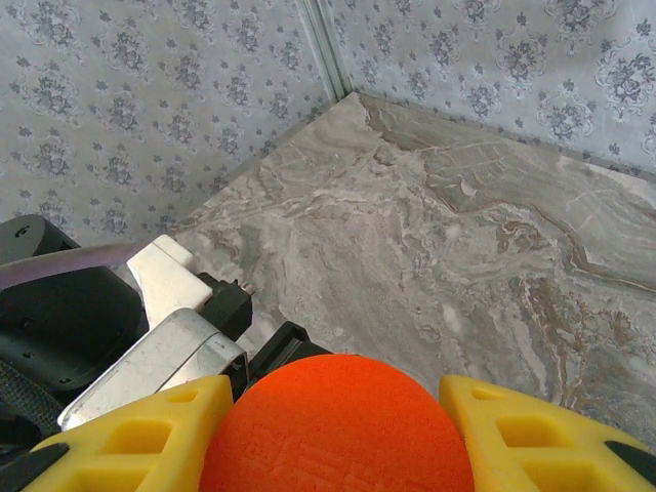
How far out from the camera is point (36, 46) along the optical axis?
0.497m

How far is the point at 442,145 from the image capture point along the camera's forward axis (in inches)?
22.03

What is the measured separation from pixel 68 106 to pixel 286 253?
0.365 metres

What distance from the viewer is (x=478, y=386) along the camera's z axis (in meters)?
0.083

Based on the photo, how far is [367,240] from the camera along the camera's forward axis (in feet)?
1.606

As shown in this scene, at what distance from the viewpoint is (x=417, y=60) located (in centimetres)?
58.7

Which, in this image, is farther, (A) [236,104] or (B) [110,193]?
(A) [236,104]

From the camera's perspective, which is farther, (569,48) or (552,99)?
(552,99)

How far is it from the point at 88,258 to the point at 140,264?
0.062 ft

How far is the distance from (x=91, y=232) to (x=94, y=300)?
54.8 cm

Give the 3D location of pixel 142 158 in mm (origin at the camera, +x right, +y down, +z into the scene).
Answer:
(-297, -140, 634)

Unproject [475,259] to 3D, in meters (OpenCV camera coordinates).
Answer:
(0.154, 0.014, 0.422)

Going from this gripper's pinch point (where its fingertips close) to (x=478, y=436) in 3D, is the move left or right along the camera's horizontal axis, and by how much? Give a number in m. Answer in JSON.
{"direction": "right", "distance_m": 0.023}

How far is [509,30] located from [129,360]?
19.89 inches

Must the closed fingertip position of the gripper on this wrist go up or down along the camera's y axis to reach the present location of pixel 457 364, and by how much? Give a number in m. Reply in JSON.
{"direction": "down", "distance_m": 0.070}

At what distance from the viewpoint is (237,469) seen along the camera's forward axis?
6.7 cm

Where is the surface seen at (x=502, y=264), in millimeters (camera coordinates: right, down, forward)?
(177, 19, 407)

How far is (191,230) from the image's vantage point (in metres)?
0.619

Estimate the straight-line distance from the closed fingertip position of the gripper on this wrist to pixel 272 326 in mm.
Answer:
367

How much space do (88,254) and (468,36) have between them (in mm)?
512

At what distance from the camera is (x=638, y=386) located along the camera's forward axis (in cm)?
30.2

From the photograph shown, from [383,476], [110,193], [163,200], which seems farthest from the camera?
[163,200]

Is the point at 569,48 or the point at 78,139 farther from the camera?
the point at 78,139

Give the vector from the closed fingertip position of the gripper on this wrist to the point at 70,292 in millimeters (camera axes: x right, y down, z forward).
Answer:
(-106, -17, 67)

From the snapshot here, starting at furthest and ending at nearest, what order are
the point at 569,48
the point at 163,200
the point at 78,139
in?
the point at 163,200
the point at 78,139
the point at 569,48

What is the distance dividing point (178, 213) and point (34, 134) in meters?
0.238

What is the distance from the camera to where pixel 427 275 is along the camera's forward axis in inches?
16.86
